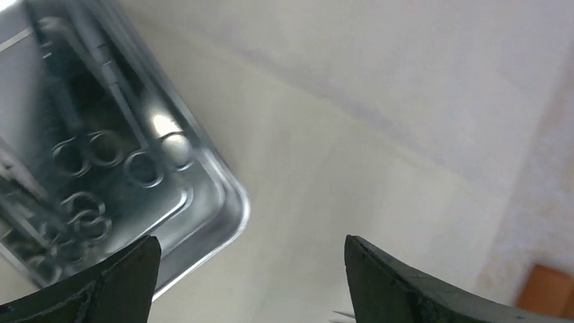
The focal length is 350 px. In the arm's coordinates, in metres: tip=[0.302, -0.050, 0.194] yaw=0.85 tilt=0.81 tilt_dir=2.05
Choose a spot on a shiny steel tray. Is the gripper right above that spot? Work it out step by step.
Shiny steel tray: at (131, 177)
Going straight down, the gripper lands at: (180, 194)
Error right in the image ≈ -0.040 m
Error up in the image ≈ 0.015 m
Image right, in the arm's axes = (cos(yaw), sin(yaw)) = (cos(0.85), sin(0.85)) = (0.660, 0.751)
Image up, in the arm's axes = (-sin(yaw), cos(yaw)) = (-0.751, 0.660)
Move = error right · image right + error up · image up = -0.040 · (0.660, 0.751) + 0.015 · (-0.751, 0.660) = (-0.038, -0.020) m
Target = tip + move = (0.302, -0.050) + (-0.038, -0.020) = (0.264, -0.070) m
Length of the move = √((-0.038)² + (-0.020)²) = 0.043 m
Lined up (within 0.02 m)? 0.043 ≥ 0.02, so no
